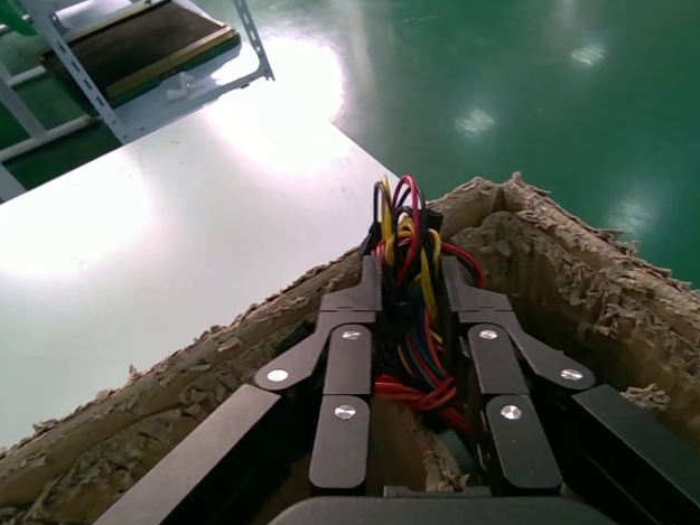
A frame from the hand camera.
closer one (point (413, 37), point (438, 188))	Point (438, 188)
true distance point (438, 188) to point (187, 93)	0.84 meters
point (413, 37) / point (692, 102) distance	1.26 meters
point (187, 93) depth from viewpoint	1.49 meters
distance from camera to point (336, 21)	2.64 meters
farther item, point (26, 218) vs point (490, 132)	Point (490, 132)
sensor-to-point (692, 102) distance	1.61 meters
